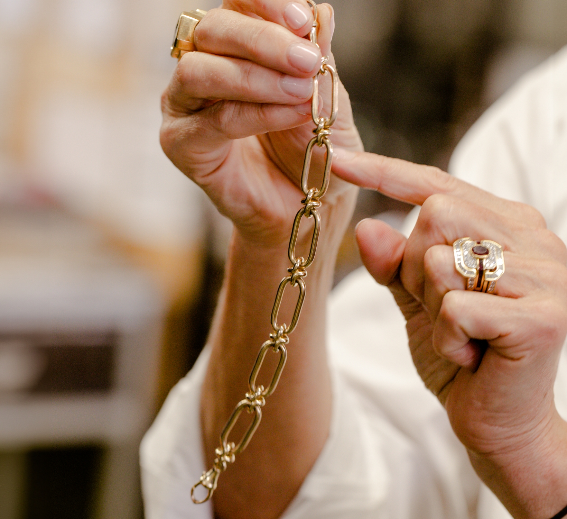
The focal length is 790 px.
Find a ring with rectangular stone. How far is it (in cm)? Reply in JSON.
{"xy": [186, 32], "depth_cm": 26.5}
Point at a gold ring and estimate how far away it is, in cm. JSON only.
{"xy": [479, 263], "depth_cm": 25.7}
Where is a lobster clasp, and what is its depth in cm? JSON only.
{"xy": [207, 484], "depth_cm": 28.6}
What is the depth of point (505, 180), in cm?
41.4
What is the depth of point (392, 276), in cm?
28.3
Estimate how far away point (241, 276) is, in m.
0.32
